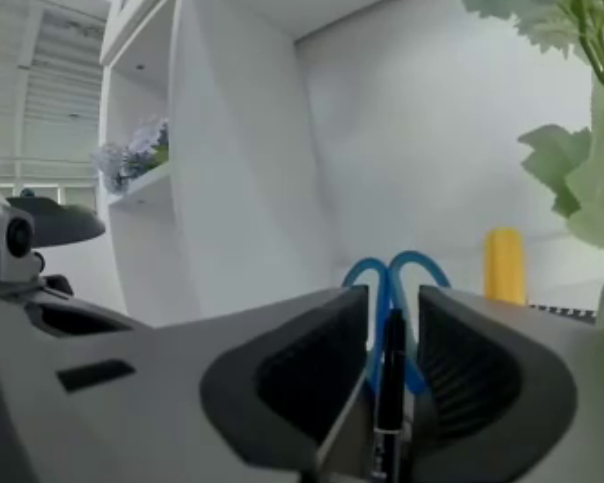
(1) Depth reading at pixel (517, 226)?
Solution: ~28.5 cm
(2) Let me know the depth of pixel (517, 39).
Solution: ~21.6 cm
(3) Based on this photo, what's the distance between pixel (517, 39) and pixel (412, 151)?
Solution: ~22.9 cm
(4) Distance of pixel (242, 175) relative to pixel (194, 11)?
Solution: ~21.6 cm
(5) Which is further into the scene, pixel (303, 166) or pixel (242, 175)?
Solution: pixel (303, 166)
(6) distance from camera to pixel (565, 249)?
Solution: ~24.4 cm
